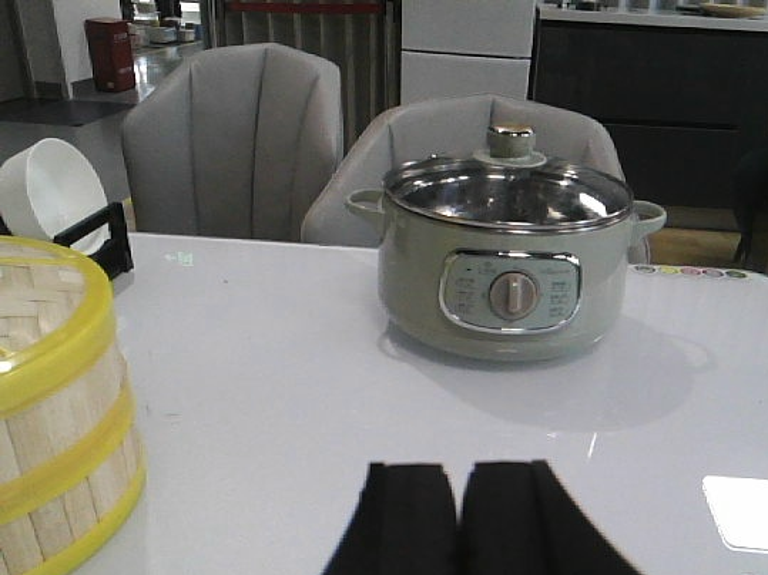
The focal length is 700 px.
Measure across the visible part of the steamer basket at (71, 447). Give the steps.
True size ~ 20.1 cm
Edges: (72, 251), (72, 570)
Size in the image = 570 - 251 = 319 px
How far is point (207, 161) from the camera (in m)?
1.49
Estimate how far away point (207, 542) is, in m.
0.44
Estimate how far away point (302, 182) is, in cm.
141.1
